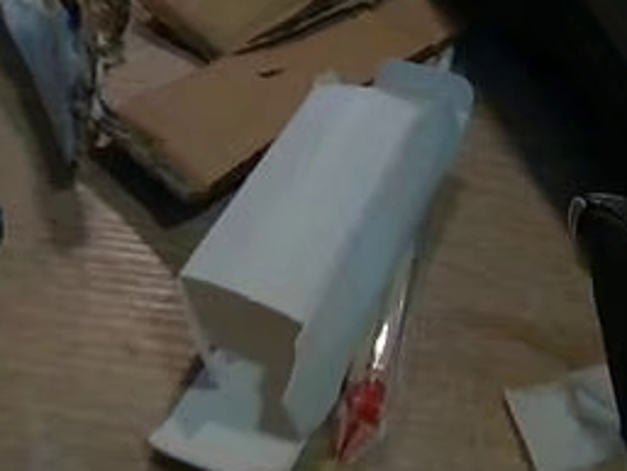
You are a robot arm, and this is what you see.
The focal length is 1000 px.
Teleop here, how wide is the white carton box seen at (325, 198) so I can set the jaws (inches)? 1.5 inches
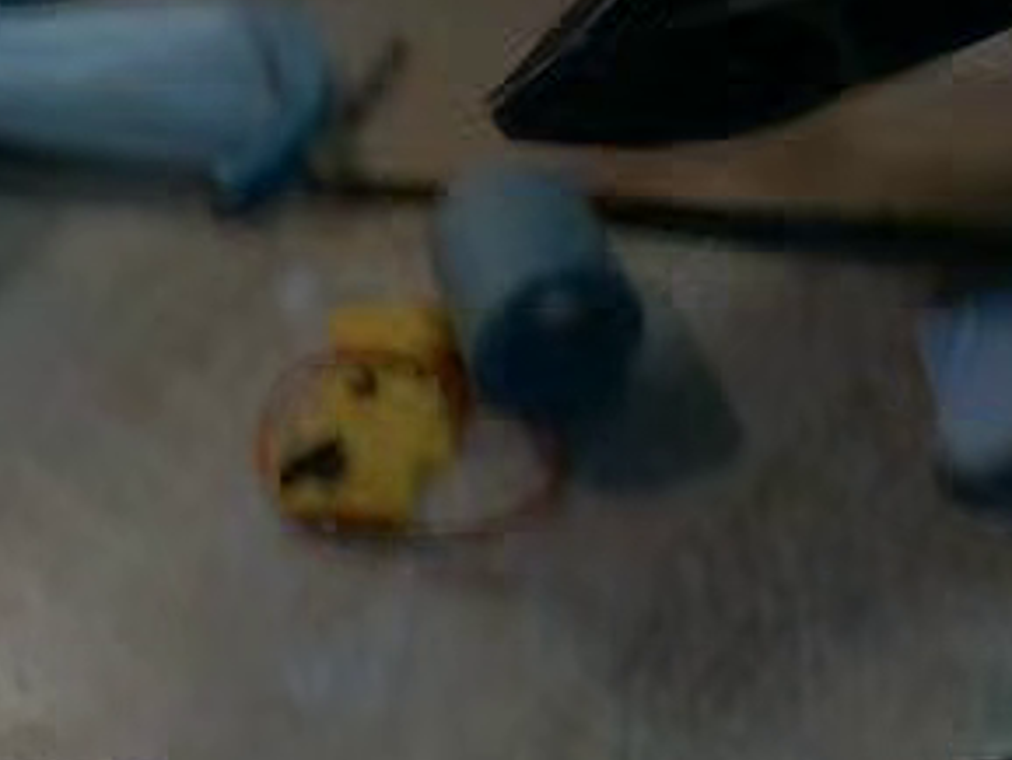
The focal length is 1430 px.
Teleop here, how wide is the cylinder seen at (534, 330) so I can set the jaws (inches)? 1.1 inches
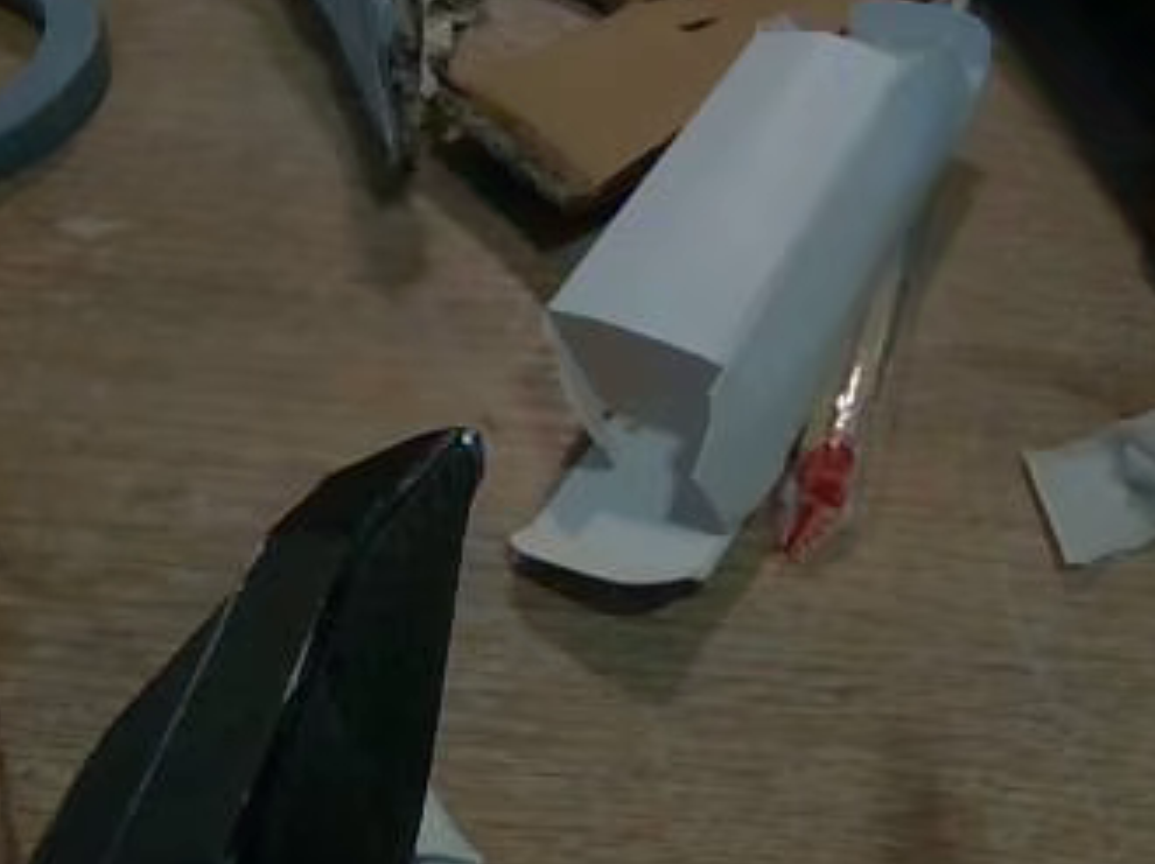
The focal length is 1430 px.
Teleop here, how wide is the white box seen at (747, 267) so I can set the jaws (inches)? 1.5 inches
